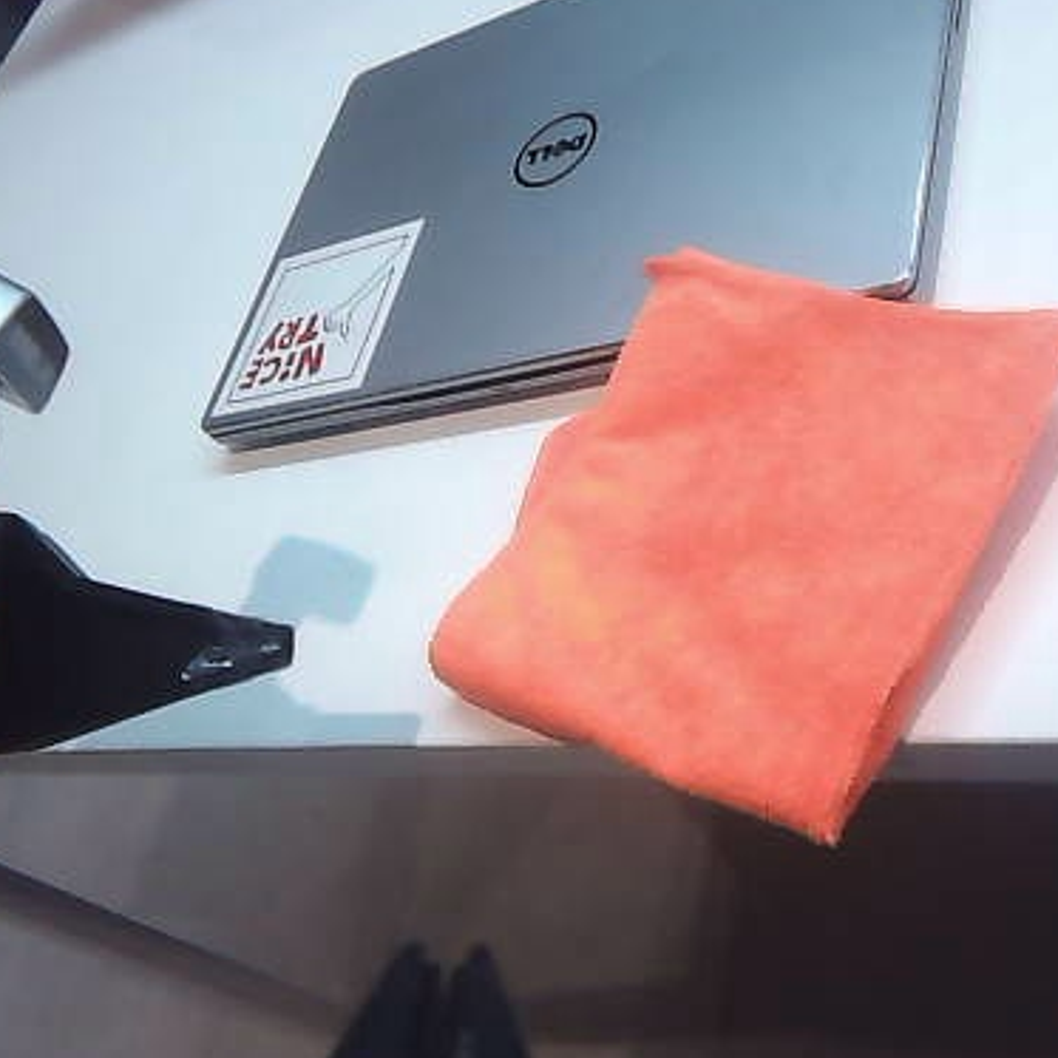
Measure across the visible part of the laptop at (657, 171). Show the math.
Real span: about 32.8 cm
Edge pixels: (240, 336), (960, 53)
Apparent span = sqrt((960 - 240)^2 + (336 - 53)^2) = 774 px
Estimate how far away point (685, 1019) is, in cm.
117.0
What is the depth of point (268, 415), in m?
0.54
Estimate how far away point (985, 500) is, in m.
0.33
